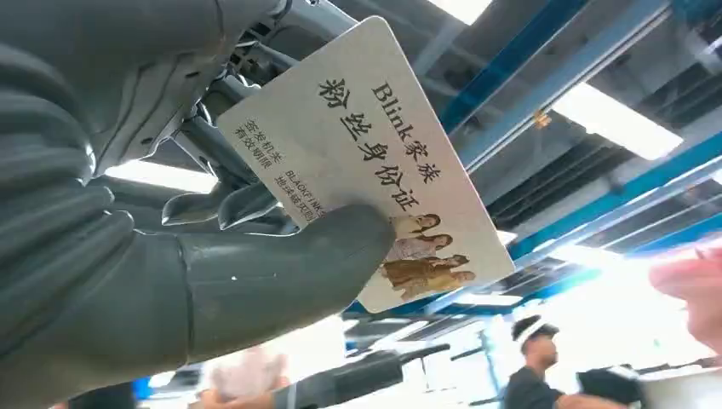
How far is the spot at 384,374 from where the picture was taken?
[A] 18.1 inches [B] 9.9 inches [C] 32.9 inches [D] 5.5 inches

A

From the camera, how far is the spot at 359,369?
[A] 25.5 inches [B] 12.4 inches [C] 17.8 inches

C

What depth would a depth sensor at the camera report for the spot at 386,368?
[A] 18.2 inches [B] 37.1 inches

A

